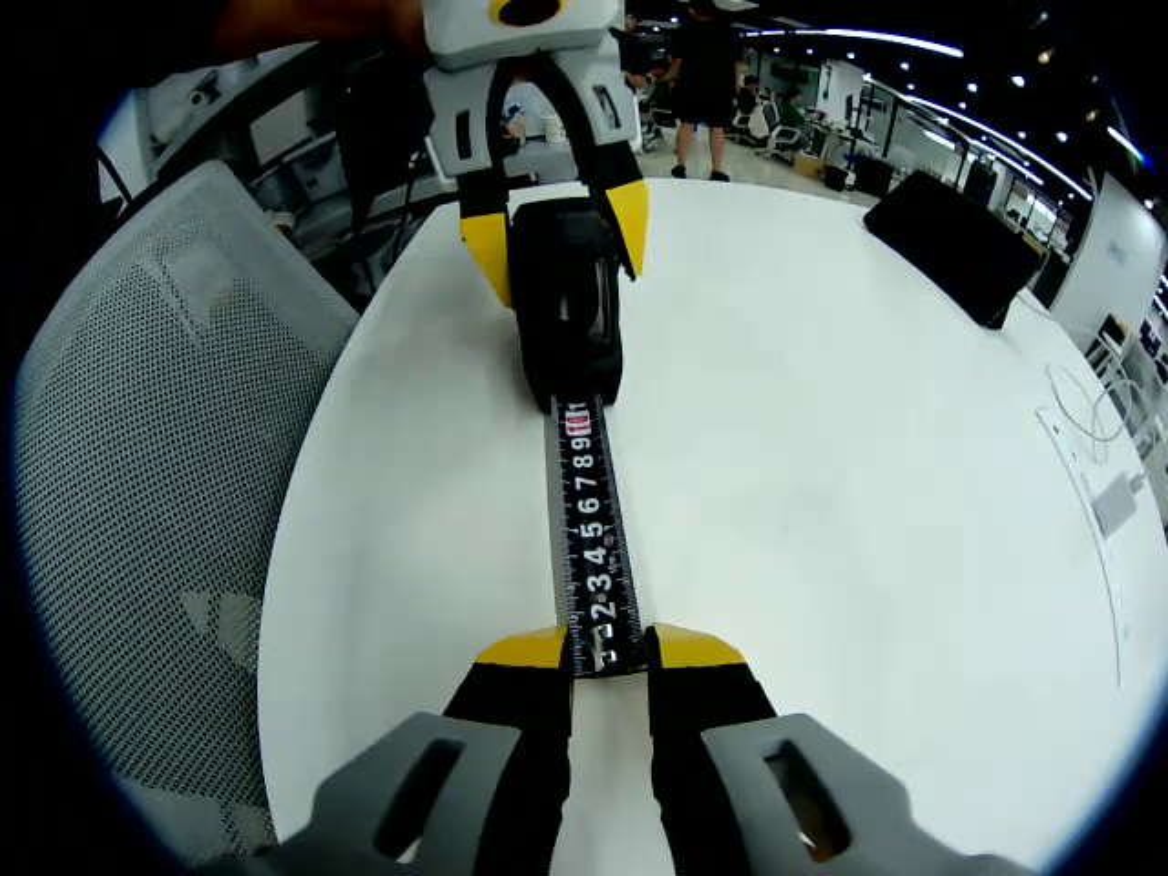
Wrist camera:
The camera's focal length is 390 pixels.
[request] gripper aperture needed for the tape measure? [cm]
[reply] 2.3
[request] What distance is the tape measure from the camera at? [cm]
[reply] 12.9
